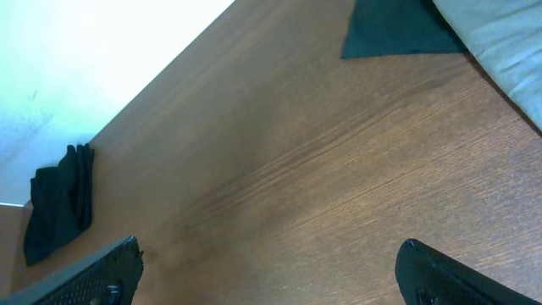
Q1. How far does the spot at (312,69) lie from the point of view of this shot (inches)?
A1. Approximately 16.6 inches

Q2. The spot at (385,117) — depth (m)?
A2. Approximately 0.337 metres

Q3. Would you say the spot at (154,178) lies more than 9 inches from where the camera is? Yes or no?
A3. Yes

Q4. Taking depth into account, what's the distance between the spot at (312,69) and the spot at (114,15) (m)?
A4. Approximately 0.420 metres

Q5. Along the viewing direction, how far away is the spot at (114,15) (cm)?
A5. Approximately 54.5 centimetres

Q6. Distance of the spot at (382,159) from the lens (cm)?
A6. Approximately 32.5 centimetres

